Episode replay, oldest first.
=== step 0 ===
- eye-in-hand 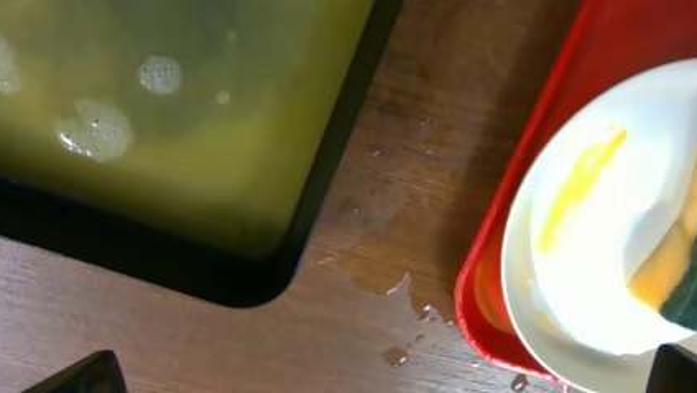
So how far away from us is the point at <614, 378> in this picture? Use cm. 29.5 centimetres
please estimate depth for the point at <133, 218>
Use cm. 26.7 centimetres
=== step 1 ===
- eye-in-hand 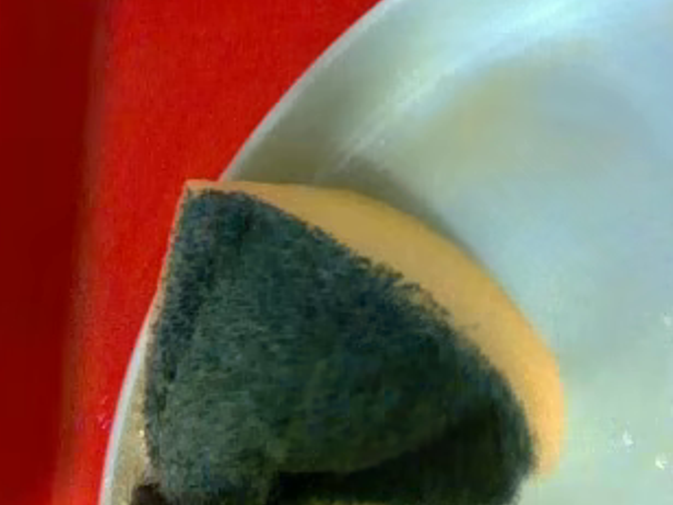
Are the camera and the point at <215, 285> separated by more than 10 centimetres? no
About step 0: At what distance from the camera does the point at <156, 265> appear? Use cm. 25.1 centimetres
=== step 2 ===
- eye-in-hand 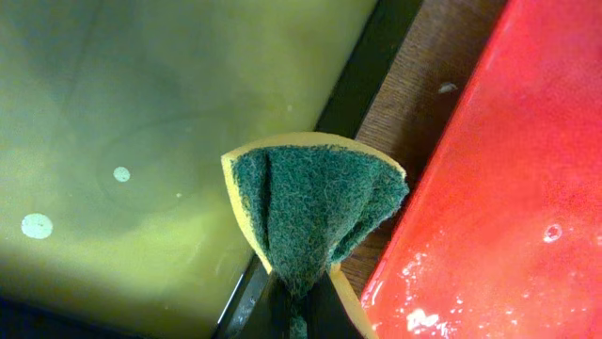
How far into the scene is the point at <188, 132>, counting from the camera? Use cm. 14.4 centimetres
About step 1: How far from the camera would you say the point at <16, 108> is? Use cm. 9.9 centimetres
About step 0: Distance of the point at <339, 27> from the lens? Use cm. 24.1 centimetres
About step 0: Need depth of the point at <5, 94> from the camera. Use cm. 24.8 centimetres
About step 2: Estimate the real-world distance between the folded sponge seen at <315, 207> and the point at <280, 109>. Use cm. 8.1 centimetres
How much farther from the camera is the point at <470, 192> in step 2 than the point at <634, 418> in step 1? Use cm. 6.7 centimetres
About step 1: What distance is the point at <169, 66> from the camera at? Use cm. 11.1 centimetres
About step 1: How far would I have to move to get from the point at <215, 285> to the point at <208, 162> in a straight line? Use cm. 4.0 centimetres
